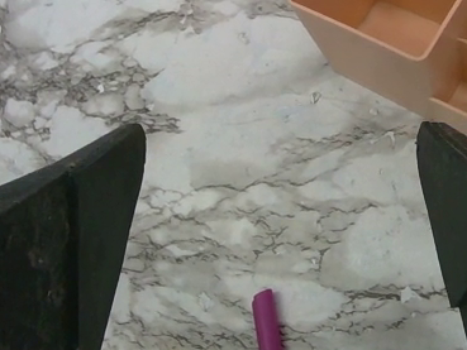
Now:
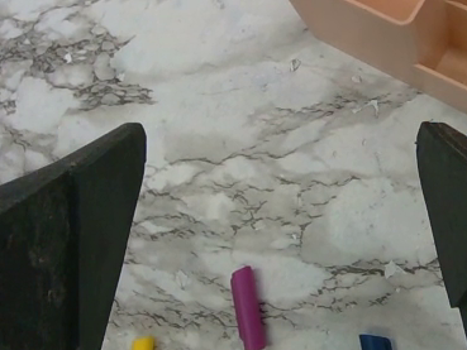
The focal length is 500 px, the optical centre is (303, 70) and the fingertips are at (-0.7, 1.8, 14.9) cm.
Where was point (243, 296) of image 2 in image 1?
[264, 318]
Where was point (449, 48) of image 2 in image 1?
[462, 83]
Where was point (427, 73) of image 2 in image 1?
[441, 106]
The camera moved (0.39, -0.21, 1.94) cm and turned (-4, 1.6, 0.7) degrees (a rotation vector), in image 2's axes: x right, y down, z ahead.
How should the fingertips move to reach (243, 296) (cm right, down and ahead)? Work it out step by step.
Same point in image 1: (264, 318)
Lens distortion: small
Without the rotation = (264, 318) rotated by (4, -1.6, -0.7) degrees = (254, 277)
Parallax in y = 277 - 296 = -19 px
Pixels from centre = 277 - 70 = 207 px
Depth = (focal length × move down - pixels from centre × move ahead) / parallax = (500 × (-0.21) - 207 × 1.94) / (-19) = (-105 - 401.58) / (-19) = -506.58 / (-19) = 26.7 cm
Right of the camera = (x - centre x) × depth / focal length = (243 - 303) × 26.7 / 500 = -3.2 cm
Down from the camera = (y - centre y) × depth / focal length = (296 - 70) × 26.7 / 500 = 12.1 cm
Offset = (right, down, depth) - fingertips = (-3.2, 12.1, 26.7) - (-0.7, 1.8, 14.9) = (-2.5, 10.3, 11.8) cm
If I closed now, would that point be between the fingertips? no
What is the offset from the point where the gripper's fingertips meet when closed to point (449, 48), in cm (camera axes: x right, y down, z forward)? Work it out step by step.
Same point in image 1: (462, 83)
Lens distortion: small
Without the rotation = (462, 83) rotated by (4, -1.6, -0.7) degrees = (447, 46)
Parallax in x = 447 - 449 = -2 px, too small to triangulate
Depth ≈ 27.8 cm
Right of the camera = (x - centre x) × depth / focal length = (449 - 303) × 27.8 / 500 = 8.1 cm
Down from the camera = (y - centre y) × depth / focal length = (48 - 70) × 27.8 / 500 = -1.2 cm
Offset = (right, down, depth) - fingertips = (8.1, -1.2, 27.8) - (-0.7, 1.8, 14.9) = (8.8, -3.0, 12.9) cm
If I closed now, would that point be between the fingertips? no
